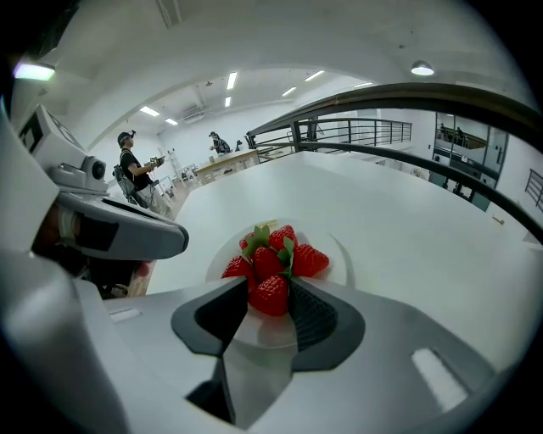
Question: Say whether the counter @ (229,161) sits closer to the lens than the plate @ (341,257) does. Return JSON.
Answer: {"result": false}

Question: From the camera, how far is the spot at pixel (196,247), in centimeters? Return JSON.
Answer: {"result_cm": 21}

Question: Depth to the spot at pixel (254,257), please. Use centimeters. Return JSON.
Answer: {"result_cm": 11}

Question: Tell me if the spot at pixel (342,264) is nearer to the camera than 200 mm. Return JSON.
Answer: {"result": true}

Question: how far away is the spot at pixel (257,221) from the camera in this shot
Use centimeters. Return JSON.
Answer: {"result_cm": 22}

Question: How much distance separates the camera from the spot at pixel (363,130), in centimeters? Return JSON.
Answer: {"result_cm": 361}

